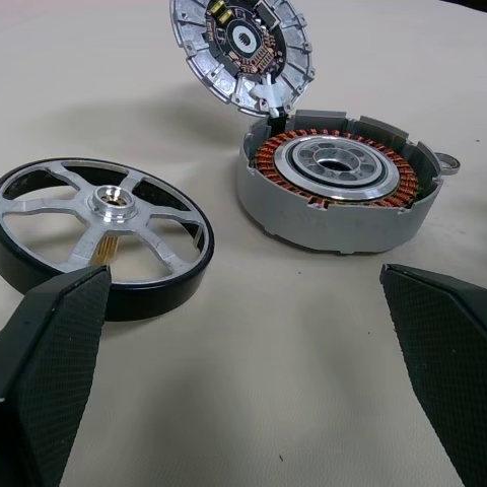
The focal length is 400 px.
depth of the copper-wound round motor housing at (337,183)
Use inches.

7.1 inches.

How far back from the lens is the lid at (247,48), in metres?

0.220 metres.

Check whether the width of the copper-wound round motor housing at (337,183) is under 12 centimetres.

Yes.

